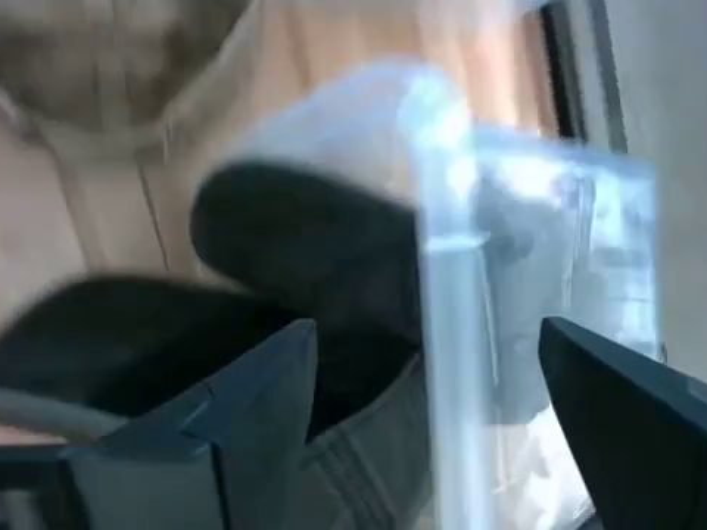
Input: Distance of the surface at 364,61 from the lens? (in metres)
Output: 0.367 metres
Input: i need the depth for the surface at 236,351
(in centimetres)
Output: 27.0 centimetres
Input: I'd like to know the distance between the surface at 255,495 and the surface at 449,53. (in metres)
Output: 0.391 metres
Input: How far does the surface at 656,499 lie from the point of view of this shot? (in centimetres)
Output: 6.7 centimetres
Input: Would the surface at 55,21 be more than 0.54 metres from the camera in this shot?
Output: no
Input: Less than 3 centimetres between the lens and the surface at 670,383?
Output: no
